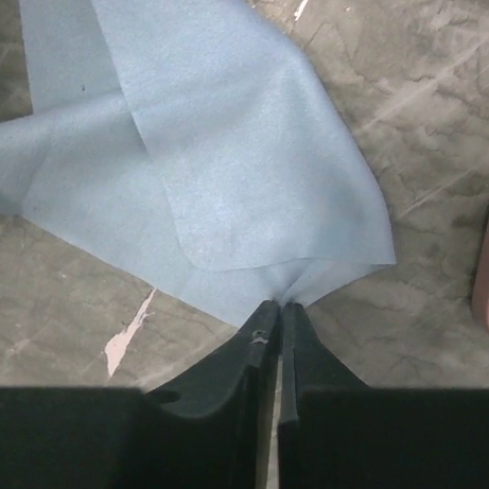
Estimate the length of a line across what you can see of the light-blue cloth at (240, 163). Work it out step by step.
Actual size ~ 11.4 cm
Opposite edges: (29, 73), (389, 227)
Size in the image = sqrt((389 - 29)**2 + (227 - 73)**2) = 392 px
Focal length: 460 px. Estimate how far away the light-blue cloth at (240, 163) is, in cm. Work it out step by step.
Distance from the camera = focal length * actual size / size in the image = 460 * 11.4 / 392 = 13.4 cm
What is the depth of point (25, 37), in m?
0.13
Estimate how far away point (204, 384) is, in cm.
7.9
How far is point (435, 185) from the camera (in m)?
0.14
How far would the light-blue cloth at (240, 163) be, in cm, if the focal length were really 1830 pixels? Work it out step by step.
Distance from the camera = focal length * actual size / size in the image = 1830 * 11.4 / 392 = 53.2 cm
